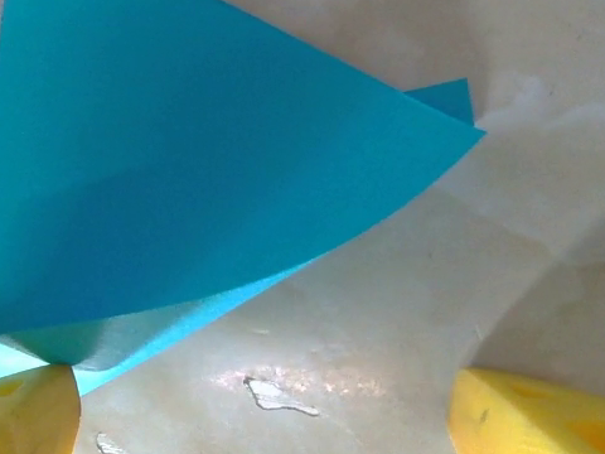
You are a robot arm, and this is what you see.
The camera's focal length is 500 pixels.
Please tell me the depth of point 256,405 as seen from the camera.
0.111 m.
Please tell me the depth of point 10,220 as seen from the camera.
0.115 m.
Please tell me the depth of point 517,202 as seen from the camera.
0.086 m.
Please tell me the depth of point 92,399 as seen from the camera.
0.127 m.
